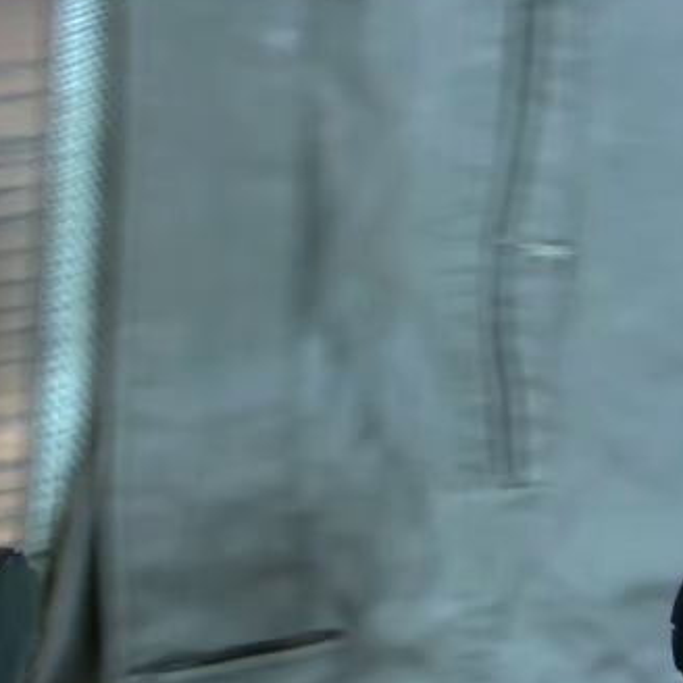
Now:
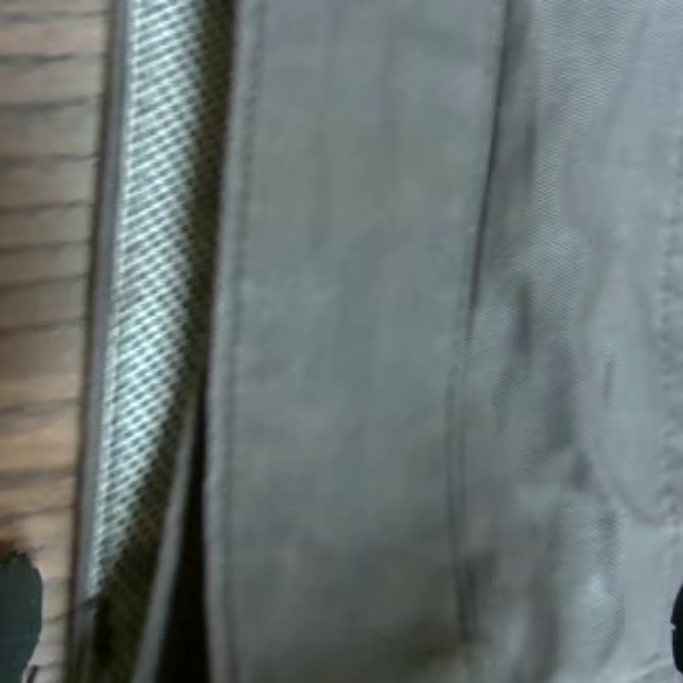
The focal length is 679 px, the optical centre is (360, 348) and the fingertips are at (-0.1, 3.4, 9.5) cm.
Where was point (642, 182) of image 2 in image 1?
[423, 246]
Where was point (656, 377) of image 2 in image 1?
[446, 384]
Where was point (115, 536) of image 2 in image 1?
[48, 508]
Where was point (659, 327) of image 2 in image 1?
[447, 349]
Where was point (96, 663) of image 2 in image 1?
[44, 599]
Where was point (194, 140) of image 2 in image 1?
[97, 236]
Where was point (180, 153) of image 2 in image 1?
[88, 244]
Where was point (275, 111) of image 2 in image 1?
[147, 216]
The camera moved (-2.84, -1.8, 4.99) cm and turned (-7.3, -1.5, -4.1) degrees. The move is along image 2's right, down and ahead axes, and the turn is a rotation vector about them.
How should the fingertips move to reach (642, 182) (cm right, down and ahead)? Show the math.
Match in image 1: (423, 246)
Lens distortion: small
Corrected for the turn = (423, 246) rotated by (7.3, 1.5, 4.1) degrees = (453, 161)
Shift in x = 453 - 642 = -189 px
Pixels from centre = 453 - 360 = 93 px
Depth = (focal length · move right - pixels from centre · move ahead) / shift = (679 · (-2.84) - 93 · 4.99) / (-189) = (-1928.36 - 464.07) / (-189) = -2392.43 / (-189) = 12.7 cm
Right of the camera = (x - centre x) · depth / focal length = (642 - 360) · 12.7 / 679 = 5.3 cm
Down from the camera = (y - centre y) · depth / focal length = (182 - 348) · 12.7 / 679 = -3.1 cm
From the fingertips = (right, down, depth) - fingertips = (5.3, -3.1, 12.7) - (-0.1, 3.4, 9.5) = (5.4, -6.5, 3.2) cm
Would the fingertips close on that exact spot? no
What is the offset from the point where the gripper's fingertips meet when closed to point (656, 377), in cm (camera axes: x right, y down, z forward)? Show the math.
Match in image 1: (446, 384)
Lens distortion: small
Corrected for the turn = (446, 384) rotated by (7.3, 1.5, 4.1) degrees = (465, 304)
Shift in x = 465 - 656 = -191 px
Pixels from centre = 465 - 360 = 105 px
Depth = (focal length · move right - pixels from centre · move ahead) / shift = (679 · (-2.84) - 105 · 4.99) / (-191) = (-1928.36 - 523.95) / (-191) = -2452.31 / (-191) = 12.8 cm
Right of the camera = (x - centre x) · depth / focal length = (656 - 360) · 12.8 / 679 = 5.6 cm
Down from the camera = (y - centre y) · depth / focal length = (377 - 348) · 12.8 / 679 = 0.5 cm
From the fingertips = (right, down, depth) - fingertips = (5.6, 0.5, 12.8) - (-0.1, 3.4, 9.5) = (5.7, -2.9, 3.3) cm
Would the fingertips close on that exact spot? no
